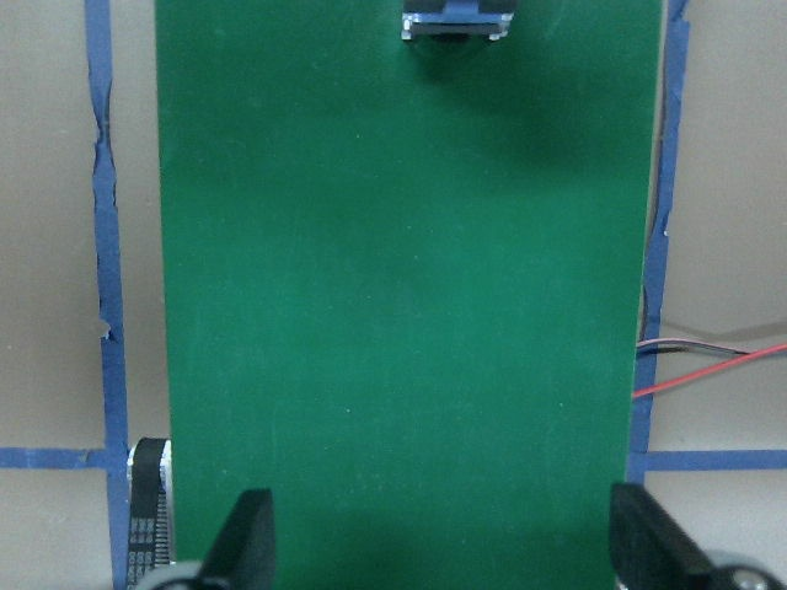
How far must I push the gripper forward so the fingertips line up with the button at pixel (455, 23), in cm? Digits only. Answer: 1.4
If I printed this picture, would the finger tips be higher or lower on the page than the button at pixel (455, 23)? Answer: lower
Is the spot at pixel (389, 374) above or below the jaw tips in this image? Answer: above
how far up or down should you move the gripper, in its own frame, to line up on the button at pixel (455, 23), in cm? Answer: up: 13.4
